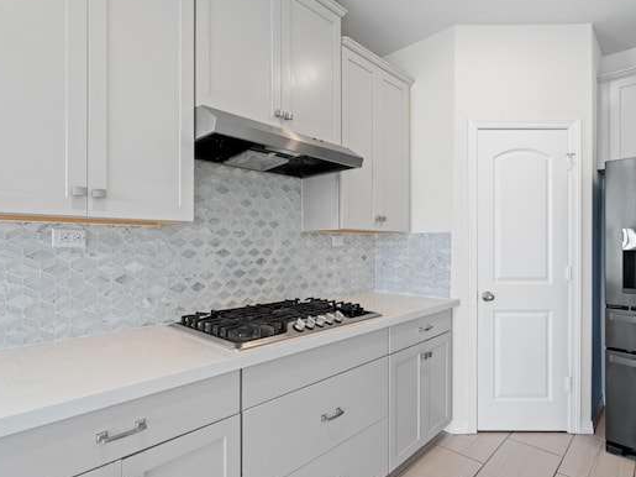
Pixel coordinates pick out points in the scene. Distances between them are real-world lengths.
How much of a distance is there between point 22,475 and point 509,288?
107 inches

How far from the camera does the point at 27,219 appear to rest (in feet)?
4.16

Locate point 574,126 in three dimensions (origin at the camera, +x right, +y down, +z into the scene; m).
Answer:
(1.74, -0.76, 2.68)

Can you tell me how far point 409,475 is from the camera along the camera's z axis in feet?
7.01

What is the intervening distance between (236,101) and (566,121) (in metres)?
2.30

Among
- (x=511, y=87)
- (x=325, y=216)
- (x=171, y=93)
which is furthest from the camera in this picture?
(x=511, y=87)

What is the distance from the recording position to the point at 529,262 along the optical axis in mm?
2667

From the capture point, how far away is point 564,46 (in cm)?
272

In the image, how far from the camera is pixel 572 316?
2.66 m

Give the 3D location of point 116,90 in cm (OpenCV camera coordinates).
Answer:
(-69, -51, 128)

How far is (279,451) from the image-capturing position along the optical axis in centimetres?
141

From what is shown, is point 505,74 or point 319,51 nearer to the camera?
point 319,51

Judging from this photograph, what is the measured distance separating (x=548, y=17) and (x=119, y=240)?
300 centimetres

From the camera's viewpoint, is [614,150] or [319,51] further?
[614,150]

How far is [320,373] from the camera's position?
5.21ft

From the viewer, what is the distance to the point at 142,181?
1353 mm

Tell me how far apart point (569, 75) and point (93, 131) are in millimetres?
2984

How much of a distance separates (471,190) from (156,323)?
2.18m

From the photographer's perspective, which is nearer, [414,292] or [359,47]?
[359,47]

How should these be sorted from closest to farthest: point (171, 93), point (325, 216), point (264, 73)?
point (171, 93) < point (264, 73) < point (325, 216)

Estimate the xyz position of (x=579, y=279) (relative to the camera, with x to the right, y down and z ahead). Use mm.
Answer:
(1764, 283, 2650)

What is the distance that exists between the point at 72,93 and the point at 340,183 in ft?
4.70

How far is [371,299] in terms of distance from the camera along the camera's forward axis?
8.63 feet
